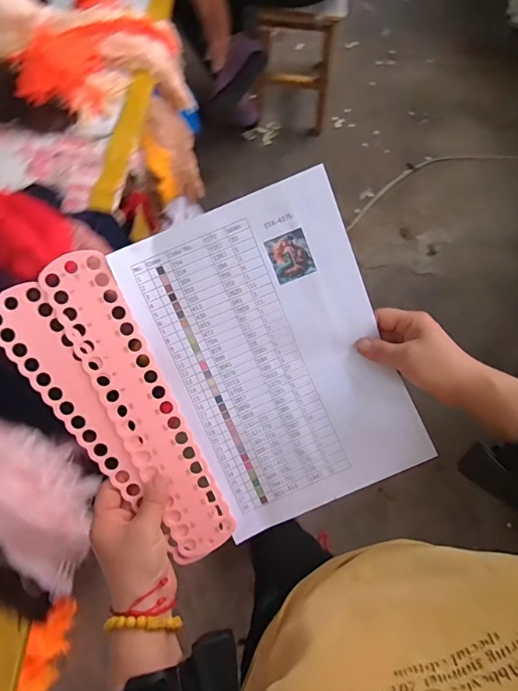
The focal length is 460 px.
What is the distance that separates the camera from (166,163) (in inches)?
43.93

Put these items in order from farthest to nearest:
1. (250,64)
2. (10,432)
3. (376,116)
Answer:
(376,116) > (250,64) > (10,432)

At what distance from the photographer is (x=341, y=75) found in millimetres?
1912

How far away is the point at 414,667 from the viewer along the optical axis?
0.25 metres

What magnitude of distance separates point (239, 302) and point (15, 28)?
84.2cm

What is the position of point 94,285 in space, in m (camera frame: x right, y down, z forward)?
(-0.142, -0.052, 0.394)

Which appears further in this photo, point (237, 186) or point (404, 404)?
point (237, 186)

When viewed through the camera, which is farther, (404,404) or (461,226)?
(461,226)

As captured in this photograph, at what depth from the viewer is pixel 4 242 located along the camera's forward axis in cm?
64.7

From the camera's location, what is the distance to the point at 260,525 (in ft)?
1.45

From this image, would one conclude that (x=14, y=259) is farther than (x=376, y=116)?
No

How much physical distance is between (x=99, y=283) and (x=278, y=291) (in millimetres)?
160

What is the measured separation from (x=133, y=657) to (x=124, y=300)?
28.1cm

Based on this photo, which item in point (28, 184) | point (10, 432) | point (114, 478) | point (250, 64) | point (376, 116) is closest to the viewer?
point (114, 478)

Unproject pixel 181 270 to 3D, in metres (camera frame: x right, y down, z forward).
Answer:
(-0.070, -0.069, 0.416)

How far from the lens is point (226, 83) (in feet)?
5.21

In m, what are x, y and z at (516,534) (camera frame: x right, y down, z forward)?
(0.683, 0.502, 1.214)

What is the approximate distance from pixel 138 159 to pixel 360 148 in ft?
4.09

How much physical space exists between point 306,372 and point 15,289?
0.886ft

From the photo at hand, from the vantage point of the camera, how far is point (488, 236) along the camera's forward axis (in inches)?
64.94

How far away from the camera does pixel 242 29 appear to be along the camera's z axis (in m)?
1.46

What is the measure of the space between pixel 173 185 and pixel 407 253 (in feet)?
2.90

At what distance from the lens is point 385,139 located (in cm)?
182.3
